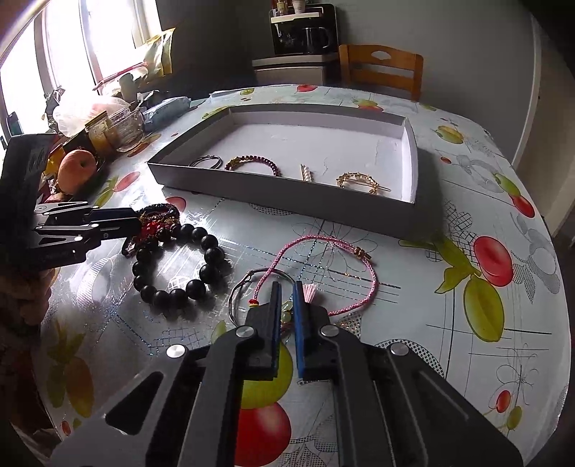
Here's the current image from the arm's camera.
Operator: So how far is the surface at [135, 319] from the surface at [307, 209]? Answer in millimeters.
Robot: About 170 mm.
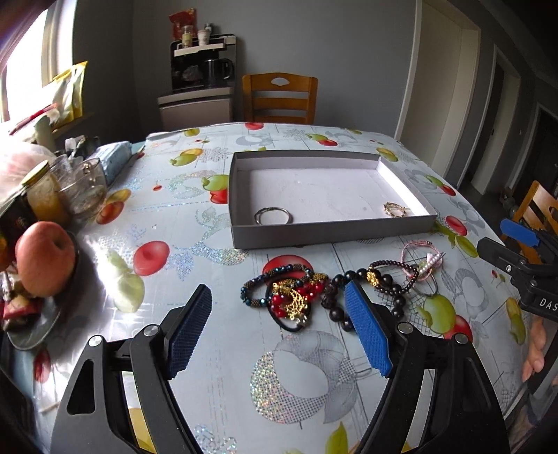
Operator: So how far is the surface at [131, 286] from the surface at [138, 326]? Answer in millimeters.
Robot: About 52 mm.
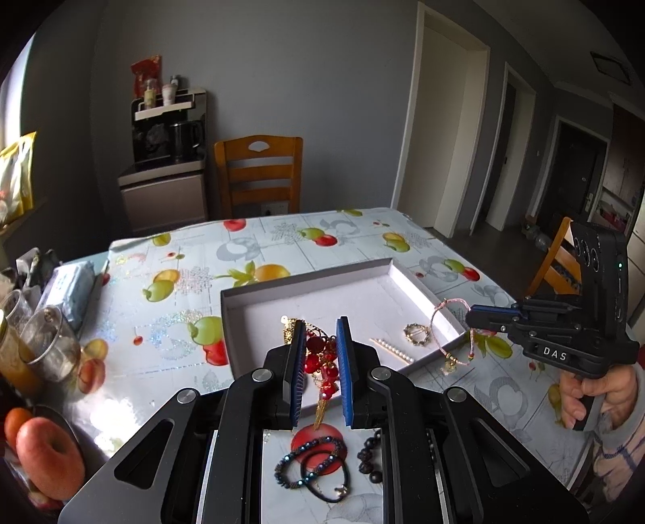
Operator: So how far is the surface at [119, 314] from the surface at [268, 113]? Answer in millimeters.
Robot: About 1256 mm.
